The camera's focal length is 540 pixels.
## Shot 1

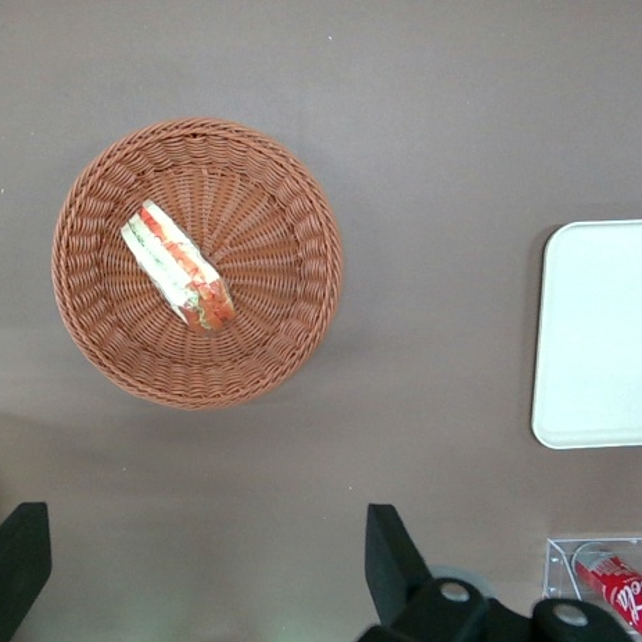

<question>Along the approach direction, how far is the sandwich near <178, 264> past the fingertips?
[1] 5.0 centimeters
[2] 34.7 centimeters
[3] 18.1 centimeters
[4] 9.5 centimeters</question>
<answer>[2]</answer>
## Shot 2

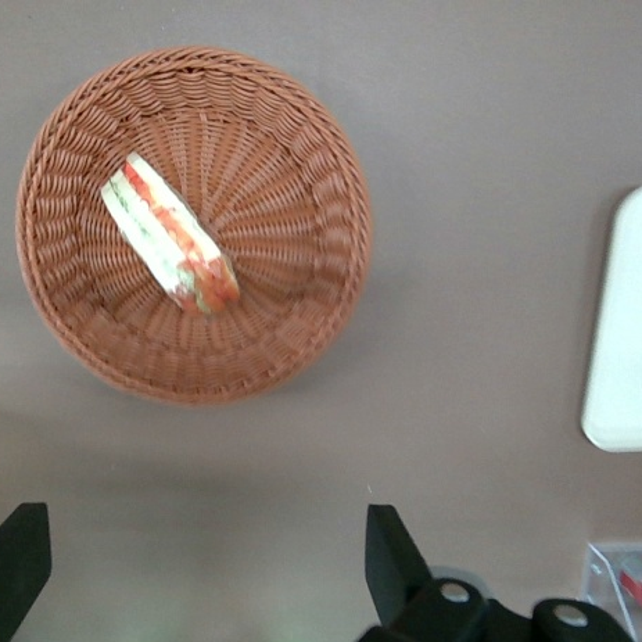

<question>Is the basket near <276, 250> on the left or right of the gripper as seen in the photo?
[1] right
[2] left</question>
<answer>[1]</answer>
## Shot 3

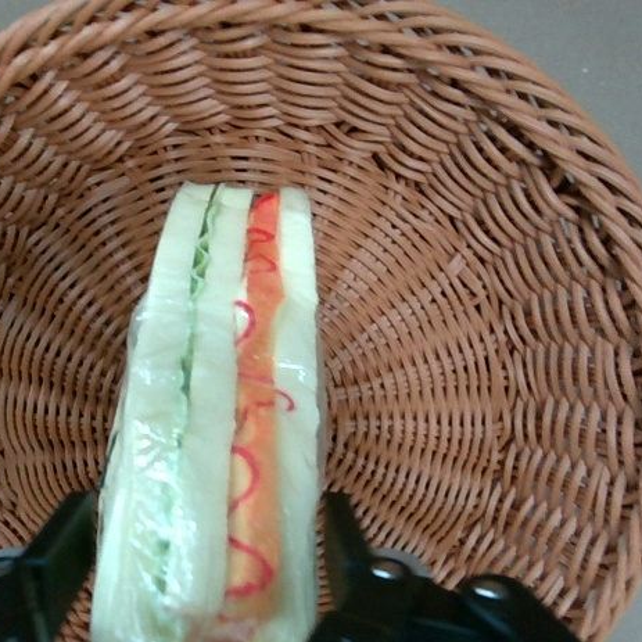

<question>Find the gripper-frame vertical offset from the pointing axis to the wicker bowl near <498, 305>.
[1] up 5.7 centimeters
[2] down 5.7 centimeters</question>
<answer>[1]</answer>
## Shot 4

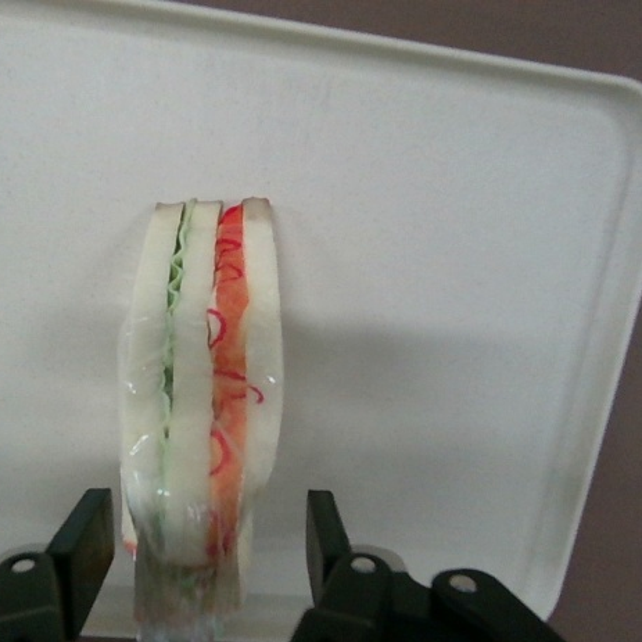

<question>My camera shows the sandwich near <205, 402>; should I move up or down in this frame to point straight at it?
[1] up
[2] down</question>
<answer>[1]</answer>
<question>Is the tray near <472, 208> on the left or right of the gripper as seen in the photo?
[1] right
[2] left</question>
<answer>[1]</answer>
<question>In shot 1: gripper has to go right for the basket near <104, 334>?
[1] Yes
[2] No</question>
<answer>[2]</answer>
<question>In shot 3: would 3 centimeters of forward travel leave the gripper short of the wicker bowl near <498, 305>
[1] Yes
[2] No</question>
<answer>[1]</answer>
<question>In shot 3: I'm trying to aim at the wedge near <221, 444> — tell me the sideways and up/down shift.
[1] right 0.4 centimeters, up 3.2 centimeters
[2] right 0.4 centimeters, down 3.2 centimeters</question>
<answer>[1]</answer>
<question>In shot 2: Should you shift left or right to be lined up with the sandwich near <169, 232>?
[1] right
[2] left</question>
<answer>[2]</answer>
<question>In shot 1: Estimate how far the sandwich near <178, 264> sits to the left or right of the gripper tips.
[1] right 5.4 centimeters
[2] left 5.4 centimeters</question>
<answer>[2]</answer>
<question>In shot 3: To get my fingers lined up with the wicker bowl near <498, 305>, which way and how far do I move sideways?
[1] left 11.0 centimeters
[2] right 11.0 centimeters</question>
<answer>[2]</answer>
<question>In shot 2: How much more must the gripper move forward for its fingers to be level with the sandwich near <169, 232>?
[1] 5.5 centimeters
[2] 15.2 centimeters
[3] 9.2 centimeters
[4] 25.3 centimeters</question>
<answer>[4]</answer>
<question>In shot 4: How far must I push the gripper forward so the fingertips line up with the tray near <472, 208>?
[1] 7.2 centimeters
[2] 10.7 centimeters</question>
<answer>[1]</answer>
